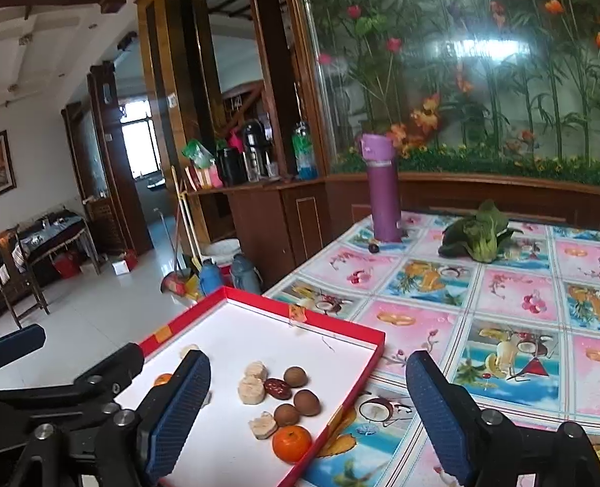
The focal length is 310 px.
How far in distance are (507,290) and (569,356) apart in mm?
159

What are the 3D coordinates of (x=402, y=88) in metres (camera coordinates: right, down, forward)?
(0.471, -0.737, 1.274)

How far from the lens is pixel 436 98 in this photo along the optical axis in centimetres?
120.2

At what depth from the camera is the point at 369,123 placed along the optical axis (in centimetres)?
144.5

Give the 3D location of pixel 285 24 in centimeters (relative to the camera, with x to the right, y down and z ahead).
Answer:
(-10.3, -140.6, 161.9)

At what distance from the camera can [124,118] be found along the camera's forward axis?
445.8cm

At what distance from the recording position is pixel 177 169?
6.900 ft

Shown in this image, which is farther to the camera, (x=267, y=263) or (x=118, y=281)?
(x=118, y=281)

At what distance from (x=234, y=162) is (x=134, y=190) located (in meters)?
2.218

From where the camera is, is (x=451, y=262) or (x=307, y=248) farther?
(x=307, y=248)

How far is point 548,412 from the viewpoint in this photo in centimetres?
18.8

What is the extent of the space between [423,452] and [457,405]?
0.611ft

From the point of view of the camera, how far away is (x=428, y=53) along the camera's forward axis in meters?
1.130

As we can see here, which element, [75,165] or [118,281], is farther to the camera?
[75,165]

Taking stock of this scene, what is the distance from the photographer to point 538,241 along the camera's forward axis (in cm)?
48.8

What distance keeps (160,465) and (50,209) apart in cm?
520.4

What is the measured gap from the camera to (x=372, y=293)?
0.456m
